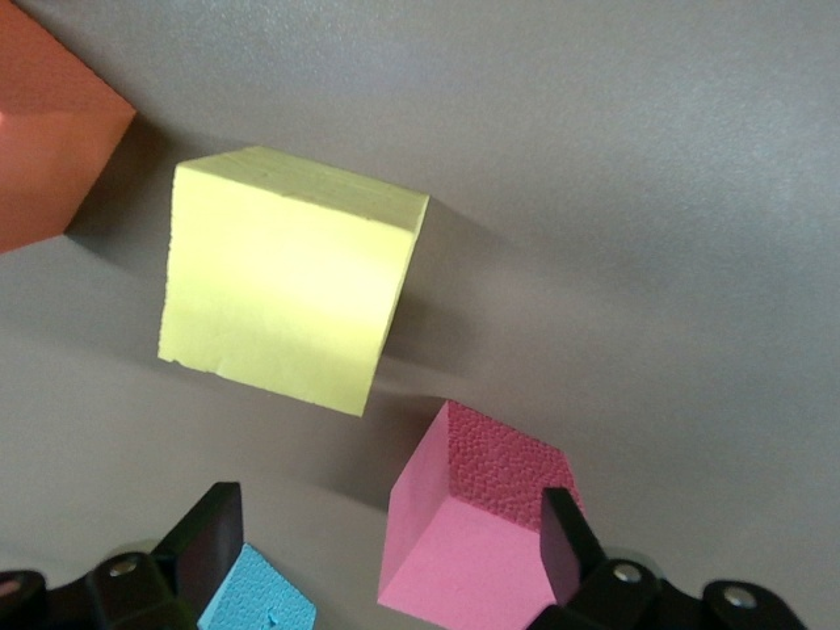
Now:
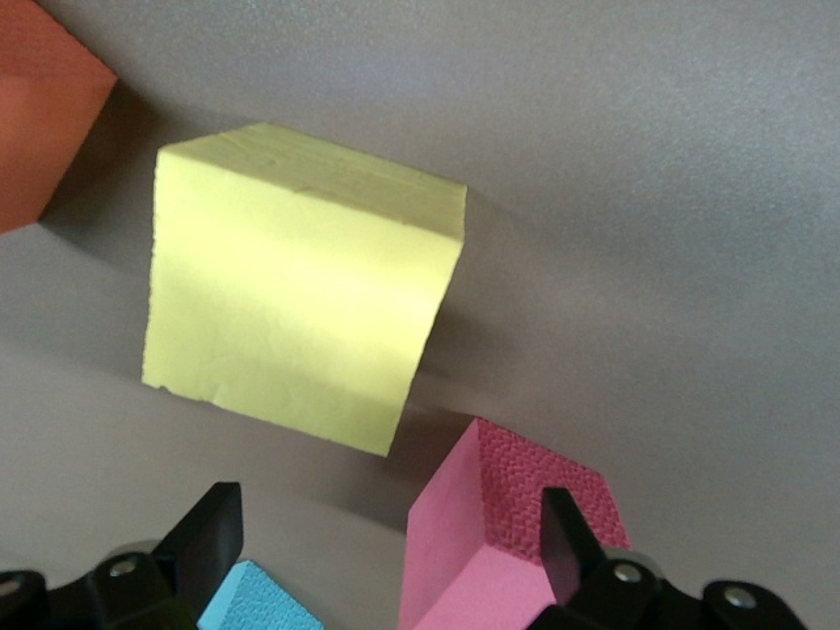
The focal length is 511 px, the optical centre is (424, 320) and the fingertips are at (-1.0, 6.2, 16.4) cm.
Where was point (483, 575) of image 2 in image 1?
[449, 525]
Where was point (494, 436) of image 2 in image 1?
[462, 415]
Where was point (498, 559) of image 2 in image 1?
[460, 510]
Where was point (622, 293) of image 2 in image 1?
[567, 285]
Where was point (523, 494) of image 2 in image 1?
[486, 461]
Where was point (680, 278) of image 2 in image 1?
[615, 271]
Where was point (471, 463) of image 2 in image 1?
[441, 437]
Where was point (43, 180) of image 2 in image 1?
[70, 198]
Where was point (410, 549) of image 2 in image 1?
[390, 521]
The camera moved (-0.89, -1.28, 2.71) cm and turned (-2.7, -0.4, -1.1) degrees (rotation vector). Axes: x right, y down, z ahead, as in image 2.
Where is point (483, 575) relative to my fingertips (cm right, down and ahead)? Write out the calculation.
Same point in image 1: (449, 525)
Lens distortion: small
Corrected for the turn = (449, 525) rotated by (2.7, 0.4, 1.1) degrees = (448, 498)
Parallax in y = 498 - 575 = -77 px
Pixels from centre = 498 - 320 = 178 px
Depth = (focal length * move down - pixels from centre * move ahead) / parallax = (511 * (-1.28) - 178 * 2.71) / (-77) = (-654.08 - 482.38) / (-77) = -1136.46 / (-77) = 14.8 cm
Right of the camera = (x - centre x) * depth / focal length = (483 - 424) * 14.8 / 511 = 1.7 cm
Down from the camera = (y - centre y) * depth / focal length = (575 - 320) * 14.8 / 511 = 7.4 cm
From the fingertips = (right, down, depth) - fingertips = (1.7, 7.4, 14.8) - (-1.0, 6.2, 16.4) = (2.7, 1.2, -1.6) cm
Between the fingers? maybe
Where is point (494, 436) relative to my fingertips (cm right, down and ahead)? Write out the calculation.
Same point in image 1: (462, 415)
Lens distortion: small
Corrected for the turn = (462, 415) rotated by (2.7, 0.4, 1.1) degrees = (464, 391)
Parallax in y = 391 - 436 = -45 px
Pixels from centre = 391 - 320 = 71 px
Depth = (focal length * move down - pixels from centre * move ahead) / parallax = (511 * (-1.28) - 71 * 2.71) / (-45) = (-654.08 - 192.41) / (-45) = -846.49 / (-45) = 18.8 cm
Right of the camera = (x - centre x) * depth / focal length = (494 - 424) * 18.8 / 511 = 2.6 cm
Down from the camera = (y - centre y) * depth / focal length = (436 - 320) * 18.8 / 511 = 4.3 cm
From the fingertips = (right, down, depth) - fingertips = (2.6, 4.3, 18.8) - (-1.0, 6.2, 16.4) = (3.6, -1.9, 2.4) cm
Between the fingers? no
